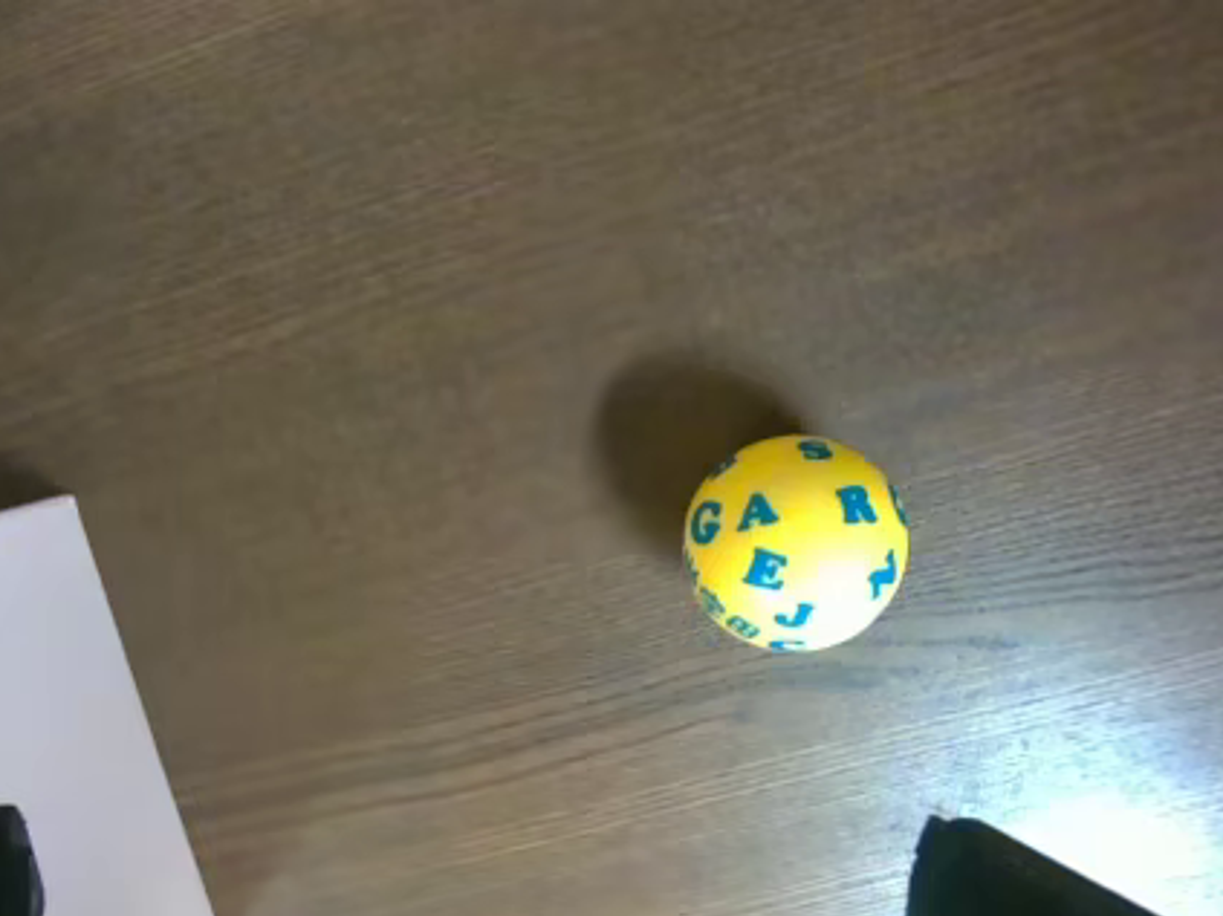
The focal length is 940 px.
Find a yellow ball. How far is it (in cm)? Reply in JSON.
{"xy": [799, 538], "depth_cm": 26.1}
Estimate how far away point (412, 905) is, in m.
0.355
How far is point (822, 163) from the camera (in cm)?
30.5
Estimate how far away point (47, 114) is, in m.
0.319
